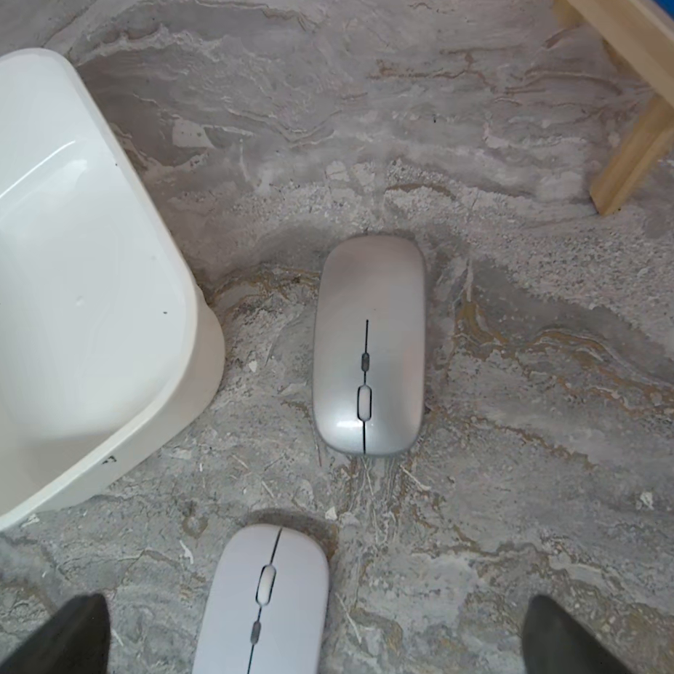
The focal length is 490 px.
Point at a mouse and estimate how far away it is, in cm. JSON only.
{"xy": [267, 598], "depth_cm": 23.0}
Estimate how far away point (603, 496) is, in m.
0.22
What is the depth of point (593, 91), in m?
0.28
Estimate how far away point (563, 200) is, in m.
0.26
